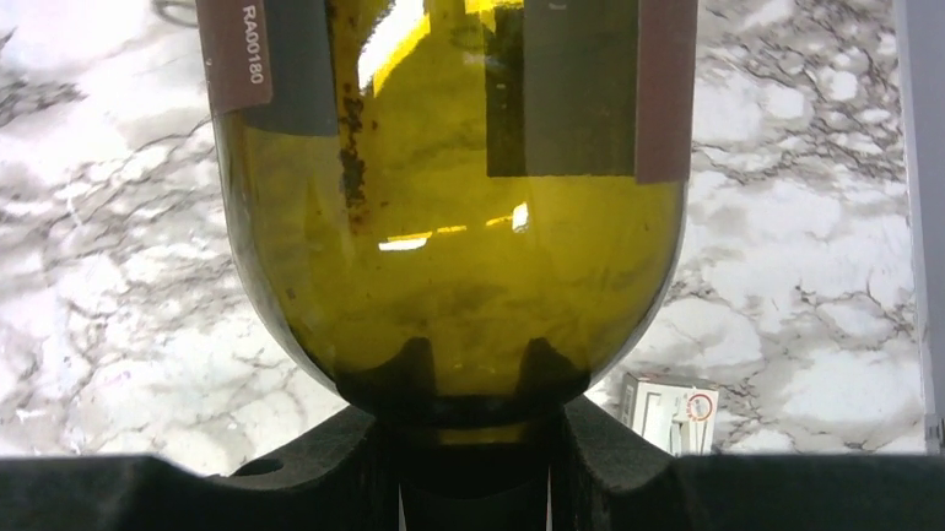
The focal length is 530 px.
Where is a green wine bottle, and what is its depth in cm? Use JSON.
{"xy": [454, 134], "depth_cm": 7.3}
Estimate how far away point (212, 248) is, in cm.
34.8
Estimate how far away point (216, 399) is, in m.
0.351
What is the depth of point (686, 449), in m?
0.338
